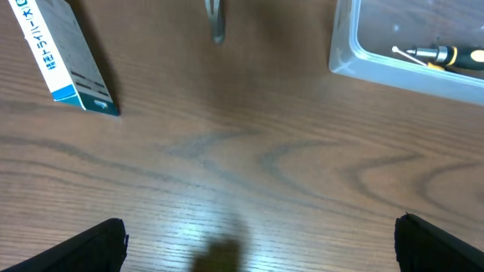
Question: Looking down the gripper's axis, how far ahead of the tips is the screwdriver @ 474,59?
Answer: 285 mm

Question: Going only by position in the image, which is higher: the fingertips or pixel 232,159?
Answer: pixel 232,159

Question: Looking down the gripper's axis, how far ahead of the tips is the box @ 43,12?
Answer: 205 mm

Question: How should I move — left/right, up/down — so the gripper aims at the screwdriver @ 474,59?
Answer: right by 276 mm, up by 4 mm

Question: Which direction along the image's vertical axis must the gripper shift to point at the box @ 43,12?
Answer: up

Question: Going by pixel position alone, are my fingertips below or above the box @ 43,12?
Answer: below

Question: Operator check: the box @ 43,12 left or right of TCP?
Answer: left

